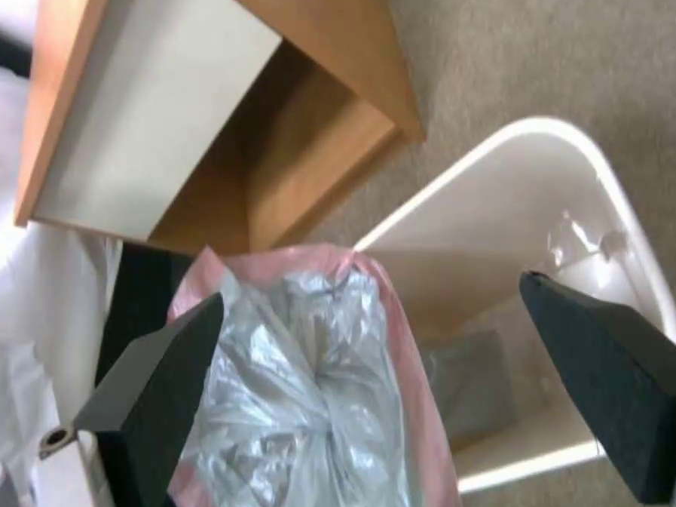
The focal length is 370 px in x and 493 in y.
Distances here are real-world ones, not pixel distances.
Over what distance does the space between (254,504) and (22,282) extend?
0.456 meters

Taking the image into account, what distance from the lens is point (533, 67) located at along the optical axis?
1.583ft

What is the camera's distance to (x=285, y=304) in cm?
29.5

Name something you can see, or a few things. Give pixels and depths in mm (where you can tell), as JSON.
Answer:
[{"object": "cream trash can", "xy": [629, 241]}, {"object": "bag", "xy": [313, 392], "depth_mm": 266}]

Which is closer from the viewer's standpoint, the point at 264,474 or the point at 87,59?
the point at 264,474

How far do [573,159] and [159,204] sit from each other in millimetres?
507

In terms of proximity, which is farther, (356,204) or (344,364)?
(356,204)

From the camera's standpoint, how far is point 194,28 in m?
0.354

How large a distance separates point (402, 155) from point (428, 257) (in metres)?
0.314

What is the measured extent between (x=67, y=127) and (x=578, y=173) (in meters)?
0.477

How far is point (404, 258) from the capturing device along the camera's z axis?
12.22 inches

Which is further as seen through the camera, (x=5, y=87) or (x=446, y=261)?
(x=5, y=87)

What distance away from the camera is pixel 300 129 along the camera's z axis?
2.232 ft

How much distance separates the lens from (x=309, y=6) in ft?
1.415

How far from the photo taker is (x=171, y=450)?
3.48 inches

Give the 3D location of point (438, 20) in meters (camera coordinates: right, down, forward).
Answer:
(0.165, -0.284, 0.592)

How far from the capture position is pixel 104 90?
14.80 inches

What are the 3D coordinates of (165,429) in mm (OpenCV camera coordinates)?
(-41, 31, 87)
